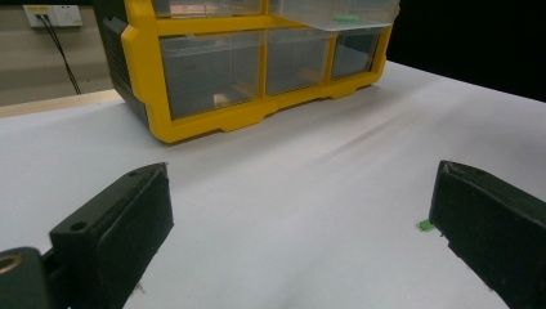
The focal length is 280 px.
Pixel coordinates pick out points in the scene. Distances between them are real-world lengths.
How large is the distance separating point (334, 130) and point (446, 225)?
27.5 cm

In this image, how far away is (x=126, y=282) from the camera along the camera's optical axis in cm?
6.5

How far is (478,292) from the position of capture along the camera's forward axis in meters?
0.174

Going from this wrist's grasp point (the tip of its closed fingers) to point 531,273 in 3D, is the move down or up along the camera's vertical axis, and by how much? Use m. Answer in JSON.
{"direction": "down", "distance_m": 0.017}

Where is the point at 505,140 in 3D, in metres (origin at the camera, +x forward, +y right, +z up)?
(0.351, 0.294, 0.017)

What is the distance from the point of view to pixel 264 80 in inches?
13.26

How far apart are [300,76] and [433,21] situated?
0.579 meters

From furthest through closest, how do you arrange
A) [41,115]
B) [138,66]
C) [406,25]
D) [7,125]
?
[406,25]
[41,115]
[7,125]
[138,66]

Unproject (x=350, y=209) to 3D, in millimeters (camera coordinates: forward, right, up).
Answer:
(231, 64, -45)

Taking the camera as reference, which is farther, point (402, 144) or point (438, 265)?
point (402, 144)

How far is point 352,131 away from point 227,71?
16.5 centimetres

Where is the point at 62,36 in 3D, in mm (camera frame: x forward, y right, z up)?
(1190, -905, 507)

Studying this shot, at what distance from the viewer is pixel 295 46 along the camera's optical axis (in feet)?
1.147

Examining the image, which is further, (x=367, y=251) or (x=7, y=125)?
(x=7, y=125)

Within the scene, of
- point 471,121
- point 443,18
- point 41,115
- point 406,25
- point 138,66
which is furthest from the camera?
point 406,25

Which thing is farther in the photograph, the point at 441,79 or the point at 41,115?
the point at 441,79

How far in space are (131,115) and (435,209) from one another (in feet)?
1.149

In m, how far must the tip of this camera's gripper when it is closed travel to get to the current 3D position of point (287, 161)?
0.170

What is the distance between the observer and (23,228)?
194mm

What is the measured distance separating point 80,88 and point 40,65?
16.7 cm

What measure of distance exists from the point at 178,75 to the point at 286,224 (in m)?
0.175

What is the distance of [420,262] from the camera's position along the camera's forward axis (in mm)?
191

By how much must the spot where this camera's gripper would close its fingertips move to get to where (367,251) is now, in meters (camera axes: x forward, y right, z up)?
(0.082, 0.057, -0.061)

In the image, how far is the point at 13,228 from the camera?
0.636 feet

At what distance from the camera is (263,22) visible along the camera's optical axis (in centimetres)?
29.0

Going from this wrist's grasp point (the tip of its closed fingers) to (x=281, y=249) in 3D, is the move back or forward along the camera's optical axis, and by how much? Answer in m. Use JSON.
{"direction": "forward", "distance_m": 0.080}

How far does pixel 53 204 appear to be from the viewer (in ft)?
0.706
